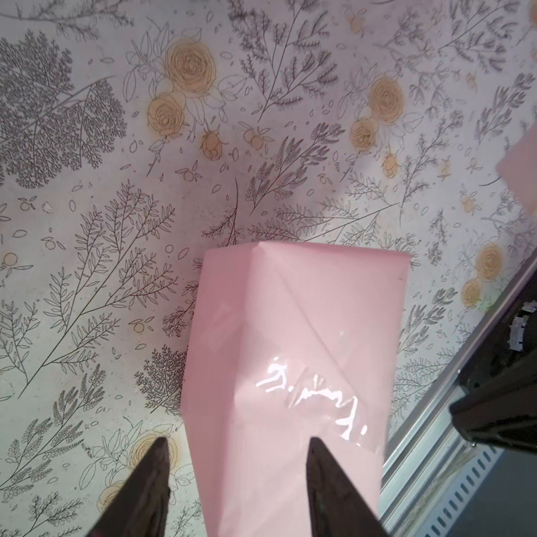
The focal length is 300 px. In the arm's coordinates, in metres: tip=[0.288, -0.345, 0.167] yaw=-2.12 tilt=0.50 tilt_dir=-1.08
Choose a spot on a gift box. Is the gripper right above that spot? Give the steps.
Gift box: at (289, 375)
Where the gripper would land: (214, 404)
Offset right in the picture ≈ 0.029 m
Offset up in the picture ≈ 0.013 m
Picture right, in the arm's axes = (cos(yaw), sin(yaw)) = (cos(-2.12), sin(-2.12)) = (-0.522, -0.853)
Picture up, in the arm's axes = (-sin(yaw), cos(yaw)) = (0.853, -0.522)
Move = offset right * picture right + offset up * picture up = 0.029 * (-0.522, -0.853) + 0.013 * (0.853, -0.522) = (-0.004, -0.032) m
Goal = tip + move = (0.288, -0.345) + (-0.004, -0.032) = (0.284, -0.377) m
Length of the move = sqrt((-0.004)^2 + (-0.032)^2) = 0.032 m
Lined up (within 0.02 m)? 0.032 >= 0.02, so no
